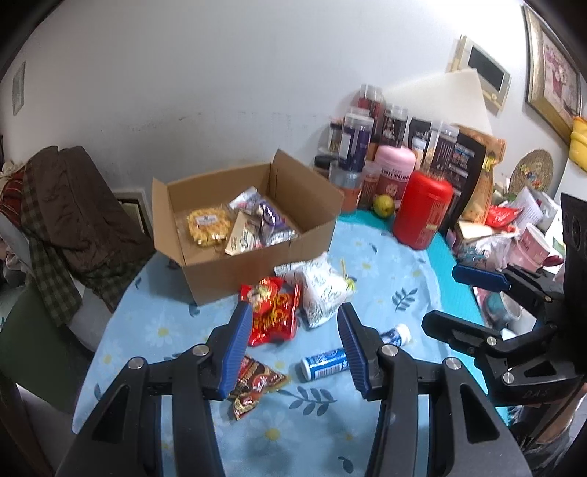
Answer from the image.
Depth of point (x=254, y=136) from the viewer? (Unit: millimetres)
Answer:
Estimated at 610 mm.
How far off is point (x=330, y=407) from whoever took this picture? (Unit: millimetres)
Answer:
201 mm or so.
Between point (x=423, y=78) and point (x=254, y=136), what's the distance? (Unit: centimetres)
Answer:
Best guess: 53.8 cm.
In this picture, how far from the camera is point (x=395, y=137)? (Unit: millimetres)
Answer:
Its depth is about 451 mm.
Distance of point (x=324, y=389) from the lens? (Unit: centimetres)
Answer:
Maybe 21.8 cm.
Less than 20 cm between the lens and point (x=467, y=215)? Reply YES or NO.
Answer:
NO
